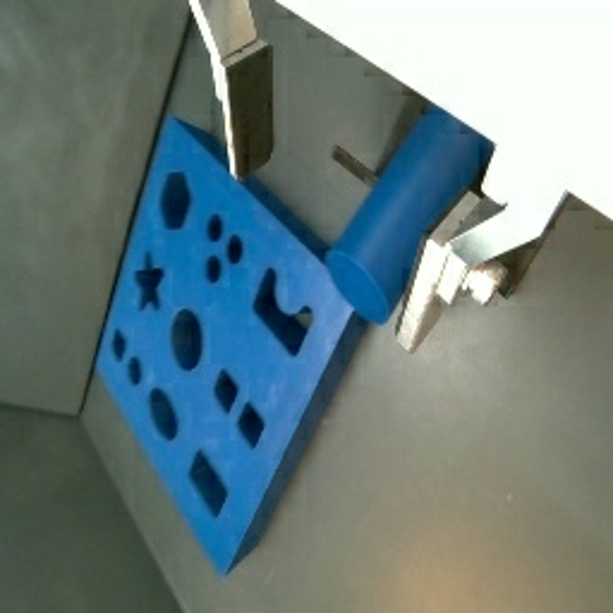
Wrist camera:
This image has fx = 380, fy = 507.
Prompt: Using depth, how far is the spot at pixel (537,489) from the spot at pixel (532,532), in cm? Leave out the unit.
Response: 2.3

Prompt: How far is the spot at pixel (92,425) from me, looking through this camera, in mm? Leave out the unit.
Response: 517

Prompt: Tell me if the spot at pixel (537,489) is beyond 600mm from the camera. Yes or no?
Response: no

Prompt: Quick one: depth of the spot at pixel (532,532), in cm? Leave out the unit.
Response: 25.0

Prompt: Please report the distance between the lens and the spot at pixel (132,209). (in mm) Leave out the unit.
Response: 448

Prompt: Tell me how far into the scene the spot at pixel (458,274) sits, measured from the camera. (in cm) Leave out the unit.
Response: 10.3

